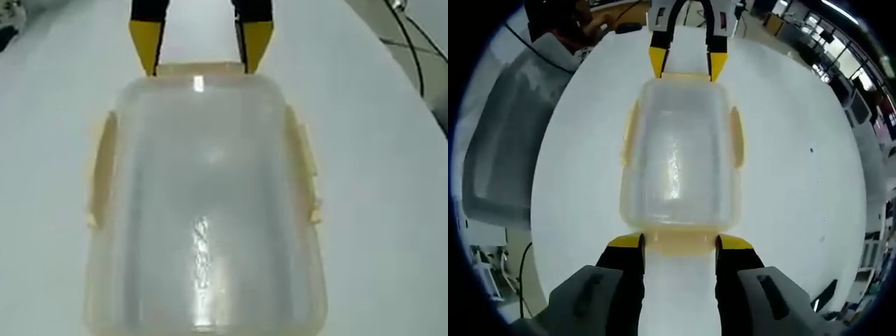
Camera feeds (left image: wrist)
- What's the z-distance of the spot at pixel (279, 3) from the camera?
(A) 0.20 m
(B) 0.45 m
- (B) 0.45 m
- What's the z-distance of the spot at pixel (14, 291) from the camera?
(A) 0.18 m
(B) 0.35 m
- (A) 0.18 m
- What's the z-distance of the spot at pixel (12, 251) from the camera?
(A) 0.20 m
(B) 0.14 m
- (A) 0.20 m
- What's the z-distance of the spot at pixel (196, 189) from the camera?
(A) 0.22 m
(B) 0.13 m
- (A) 0.22 m
